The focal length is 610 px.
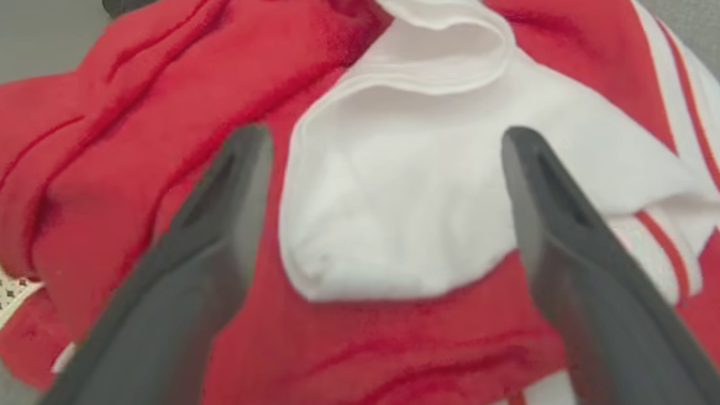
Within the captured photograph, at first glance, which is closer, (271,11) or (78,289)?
(78,289)

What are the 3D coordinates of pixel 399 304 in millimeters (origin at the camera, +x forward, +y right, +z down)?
(117, 8, 19)

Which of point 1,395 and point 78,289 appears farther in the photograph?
point 1,395

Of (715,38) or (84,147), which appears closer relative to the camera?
(84,147)

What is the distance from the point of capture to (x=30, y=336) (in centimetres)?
17.7

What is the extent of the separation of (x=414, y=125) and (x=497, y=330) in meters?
0.046

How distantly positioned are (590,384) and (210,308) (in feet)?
0.152

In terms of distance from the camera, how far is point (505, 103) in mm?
142

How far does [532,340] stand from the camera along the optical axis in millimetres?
115

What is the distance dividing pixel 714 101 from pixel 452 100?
0.081m

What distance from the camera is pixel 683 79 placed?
0.158m

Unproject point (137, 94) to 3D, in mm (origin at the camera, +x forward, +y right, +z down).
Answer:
(157, -56, -28)

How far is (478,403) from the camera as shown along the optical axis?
0.371ft

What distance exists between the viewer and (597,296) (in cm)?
7.3

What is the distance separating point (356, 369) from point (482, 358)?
0.023 meters

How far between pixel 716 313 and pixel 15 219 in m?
0.160

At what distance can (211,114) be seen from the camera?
0.148m

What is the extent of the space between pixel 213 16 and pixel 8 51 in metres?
0.741

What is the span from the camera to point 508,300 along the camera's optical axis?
11.7cm

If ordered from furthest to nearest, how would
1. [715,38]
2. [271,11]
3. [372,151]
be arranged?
[715,38]
[271,11]
[372,151]

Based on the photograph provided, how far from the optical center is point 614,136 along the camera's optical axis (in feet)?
0.448

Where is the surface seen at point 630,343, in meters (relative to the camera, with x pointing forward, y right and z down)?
(0.068, 0.030, 0.016)

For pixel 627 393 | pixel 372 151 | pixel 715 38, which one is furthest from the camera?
pixel 715 38
